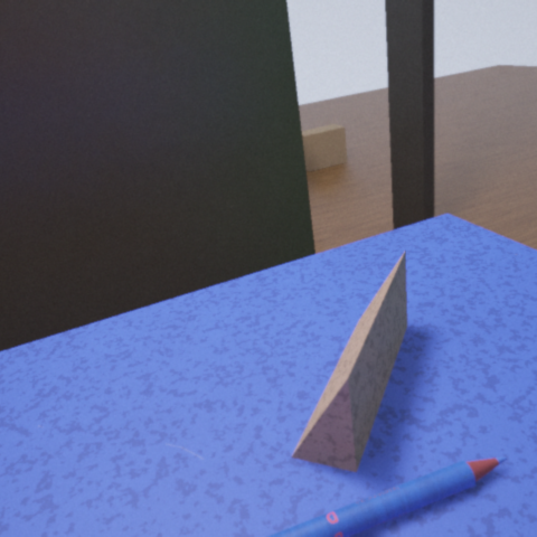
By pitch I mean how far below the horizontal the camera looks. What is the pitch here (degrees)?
26 degrees
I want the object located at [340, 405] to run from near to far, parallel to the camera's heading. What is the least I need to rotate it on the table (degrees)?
28 degrees
